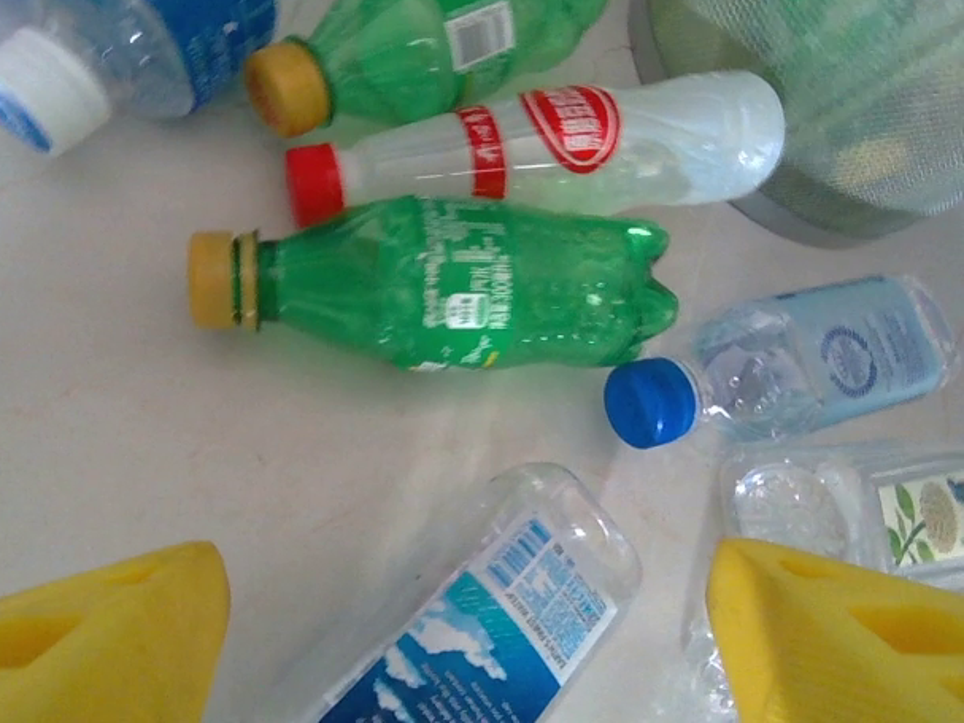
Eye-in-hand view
The side-to-side move that centers the gripper on the red cap @ (315, 185) is 5.1cm left.
The side-to-side move that centers the gripper on the blue cloud label @ (488, 618) is 0.6cm right.
The blue cloud label @ (488, 618) appears at a camera distance of 16.2cm.
Moving straight along its axis, the tool tip reaches the level of the red cap @ (315, 185) after 14.6cm.
